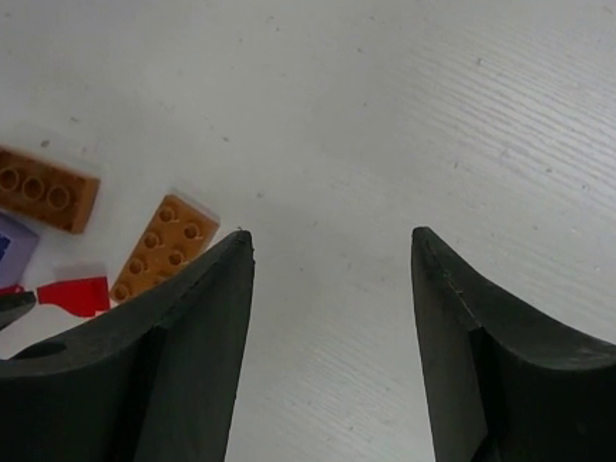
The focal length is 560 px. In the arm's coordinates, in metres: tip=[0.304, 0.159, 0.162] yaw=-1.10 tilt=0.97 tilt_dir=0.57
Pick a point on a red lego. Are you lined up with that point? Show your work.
Red lego: pixel (81, 296)
Going straight down, the gripper lands at: (381, 230)
Gap right in the picture ≈ -0.156 m
Gap up in the picture ≈ -0.034 m
Picture right, in the arm's axes = (cos(yaw), sin(yaw)) = (cos(-1.10), sin(-1.10)) = (0.454, -0.891)
Picture up, in the arm's axes = (-sin(yaw), cos(yaw)) = (0.891, 0.454)
Move = gap right × picture right + gap up × picture up = -0.156 × (0.454, -0.891) + (-0.034) × (0.891, 0.454) = (-0.101, 0.124) m
Goal = tip + move = (0.304, 0.159) + (-0.101, 0.124) = (0.203, 0.283) m
Length of the move = √((-0.101)² + 0.124²) = 0.160 m
Lined up (within 0.02 m)? 0.160 ≥ 0.02, so no
